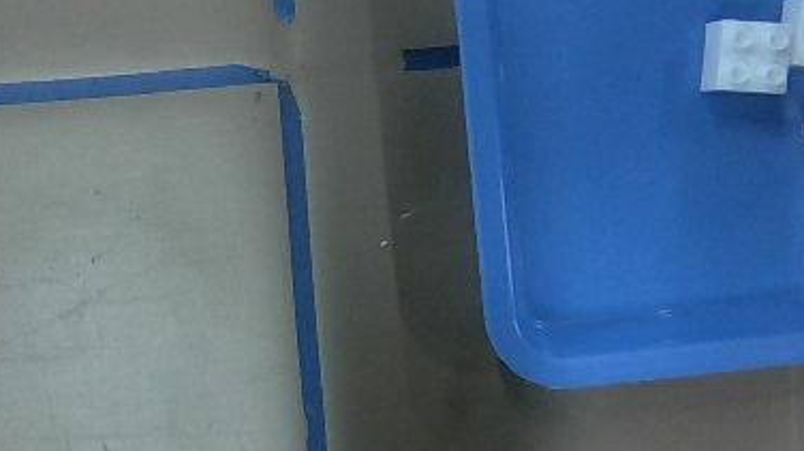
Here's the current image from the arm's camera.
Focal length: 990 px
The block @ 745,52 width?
I'd say 1.5 inches.

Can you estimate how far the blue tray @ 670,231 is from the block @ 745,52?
Close to 3.6 inches.

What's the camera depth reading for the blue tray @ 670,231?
Roughly 19.0 inches from the viewpoint.

